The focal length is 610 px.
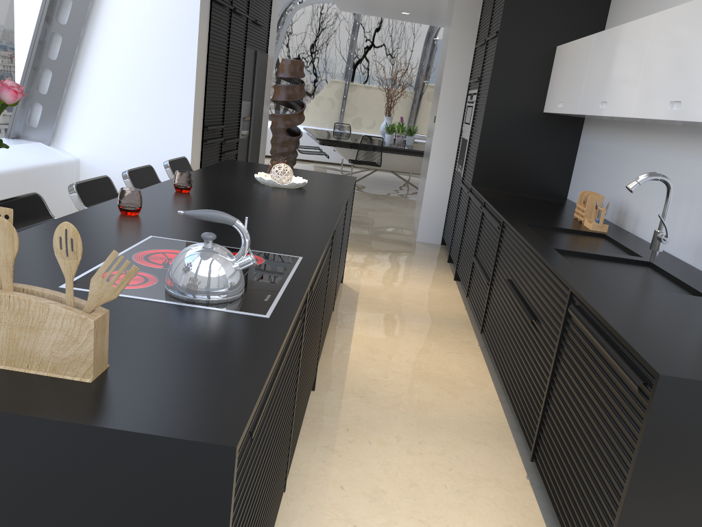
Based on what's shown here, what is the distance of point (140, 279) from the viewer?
5.71 feet

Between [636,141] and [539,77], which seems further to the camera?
[539,77]

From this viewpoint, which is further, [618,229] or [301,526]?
[618,229]

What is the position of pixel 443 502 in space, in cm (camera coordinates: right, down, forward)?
(35, 91, 232)

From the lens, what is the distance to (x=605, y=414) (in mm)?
1863

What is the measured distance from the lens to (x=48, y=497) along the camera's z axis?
105 cm

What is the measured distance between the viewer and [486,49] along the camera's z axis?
5417mm

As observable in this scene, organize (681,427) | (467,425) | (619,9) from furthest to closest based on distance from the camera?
1. (619,9)
2. (467,425)
3. (681,427)

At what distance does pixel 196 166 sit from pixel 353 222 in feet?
7.96

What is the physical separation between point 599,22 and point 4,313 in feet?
16.1

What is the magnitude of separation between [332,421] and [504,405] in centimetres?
97

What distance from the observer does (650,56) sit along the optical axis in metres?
3.03

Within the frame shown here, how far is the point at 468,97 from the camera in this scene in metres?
6.12

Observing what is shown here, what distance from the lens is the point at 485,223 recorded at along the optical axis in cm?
430

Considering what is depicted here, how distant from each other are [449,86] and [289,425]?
510 cm

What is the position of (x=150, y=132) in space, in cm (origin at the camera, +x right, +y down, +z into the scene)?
(-170, -111, 515)

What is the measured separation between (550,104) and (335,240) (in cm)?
262

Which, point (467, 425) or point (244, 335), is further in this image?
point (467, 425)

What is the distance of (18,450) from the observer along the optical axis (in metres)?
1.03

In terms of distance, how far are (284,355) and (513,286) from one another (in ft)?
6.58

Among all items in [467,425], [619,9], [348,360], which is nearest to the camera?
[467,425]

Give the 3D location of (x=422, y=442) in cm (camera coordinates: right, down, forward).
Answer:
(32, 80, 272)

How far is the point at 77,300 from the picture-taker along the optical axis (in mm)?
1165
